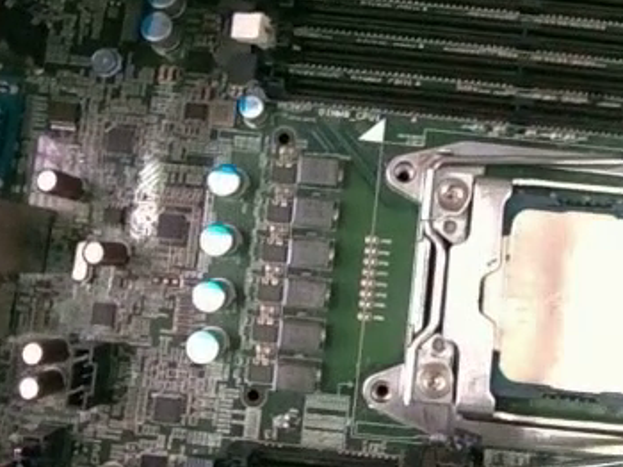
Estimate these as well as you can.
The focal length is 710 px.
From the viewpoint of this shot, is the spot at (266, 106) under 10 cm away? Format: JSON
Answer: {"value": false}
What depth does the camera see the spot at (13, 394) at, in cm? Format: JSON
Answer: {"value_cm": 19.1}
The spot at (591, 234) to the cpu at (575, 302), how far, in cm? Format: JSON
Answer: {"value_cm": 1.7}
